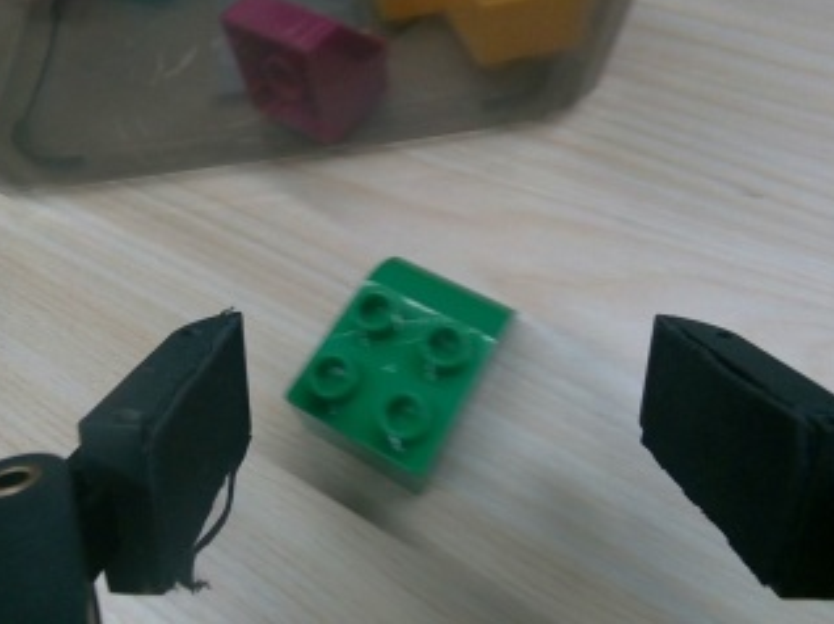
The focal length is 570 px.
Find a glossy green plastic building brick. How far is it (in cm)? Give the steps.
Position in the image: (381, 386)
Edge pixels: (351, 446), (439, 279)
Size in pixels = √((439 − 351)² + (446 − 279)²) = 189 px
True size ≈ 4.4 cm
Depth = focal length × true size / size in pixels = 570 × 4.4 / 189 = 13.3 cm
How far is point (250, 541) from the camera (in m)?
0.120
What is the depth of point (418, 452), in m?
0.115
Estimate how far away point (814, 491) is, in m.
0.063
